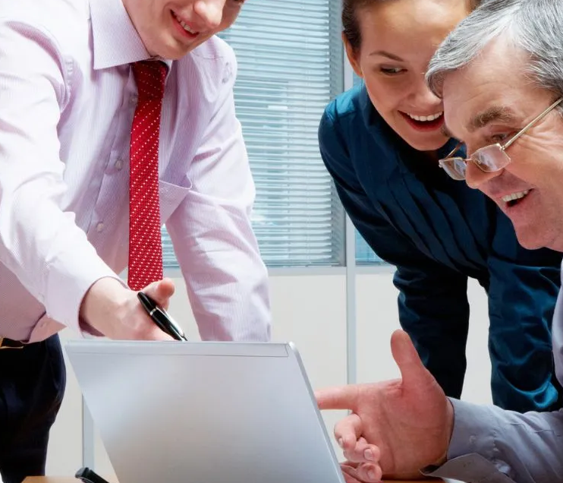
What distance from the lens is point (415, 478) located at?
182cm

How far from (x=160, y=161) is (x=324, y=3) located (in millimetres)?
2344

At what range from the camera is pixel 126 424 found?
4.42 ft

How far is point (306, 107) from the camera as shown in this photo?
430cm

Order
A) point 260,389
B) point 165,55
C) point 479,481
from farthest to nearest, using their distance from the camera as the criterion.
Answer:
point 165,55 > point 479,481 > point 260,389

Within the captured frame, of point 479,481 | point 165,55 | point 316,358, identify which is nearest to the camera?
point 479,481

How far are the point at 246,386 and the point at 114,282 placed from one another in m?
0.43

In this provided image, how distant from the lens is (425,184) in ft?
7.42

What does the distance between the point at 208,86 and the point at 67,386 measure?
69.8 inches

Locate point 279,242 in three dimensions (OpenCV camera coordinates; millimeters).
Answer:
(-7, 4, 4187)

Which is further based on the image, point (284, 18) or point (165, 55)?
point (284, 18)

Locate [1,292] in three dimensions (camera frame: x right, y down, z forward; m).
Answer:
(-0.45, 0.08, 1.95)

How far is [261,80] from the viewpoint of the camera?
13.7 ft

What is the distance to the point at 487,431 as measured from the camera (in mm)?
1676

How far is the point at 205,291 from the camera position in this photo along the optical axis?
2.06 meters

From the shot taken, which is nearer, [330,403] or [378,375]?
[330,403]

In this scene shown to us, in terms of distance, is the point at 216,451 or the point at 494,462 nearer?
the point at 216,451

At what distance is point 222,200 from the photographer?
2.10 m

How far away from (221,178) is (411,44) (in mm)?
418

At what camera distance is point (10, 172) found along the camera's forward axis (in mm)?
1681

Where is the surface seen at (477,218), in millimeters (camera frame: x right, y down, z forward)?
(355, -42, 2208)

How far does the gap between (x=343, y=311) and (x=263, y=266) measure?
216 centimetres

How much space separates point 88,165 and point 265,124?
226 cm
